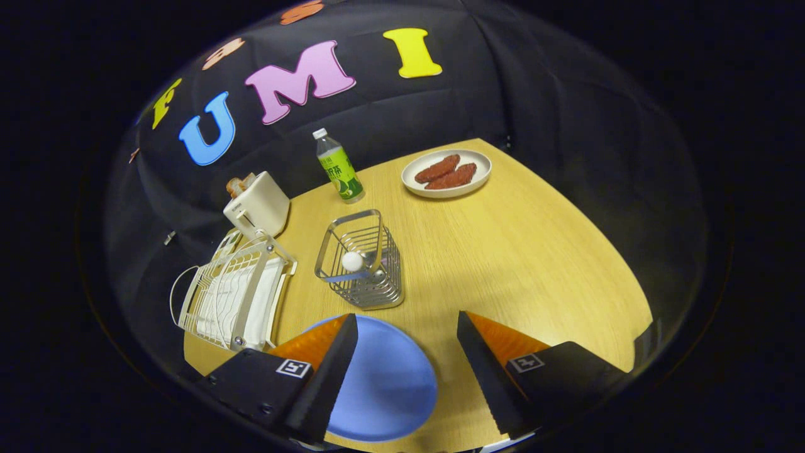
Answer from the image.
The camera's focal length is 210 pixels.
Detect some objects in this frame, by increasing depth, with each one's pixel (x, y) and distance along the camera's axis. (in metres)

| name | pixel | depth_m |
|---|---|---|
| white ball | [352, 262] | 0.210 |
| green tea bottle | [332, 156] | 0.389 |
| brown sweet potato | [463, 174] | 0.396 |
| white oval plate | [484, 165] | 0.402 |
| white toaster | [262, 209] | 0.425 |
| brown sweet potato | [449, 163] | 0.449 |

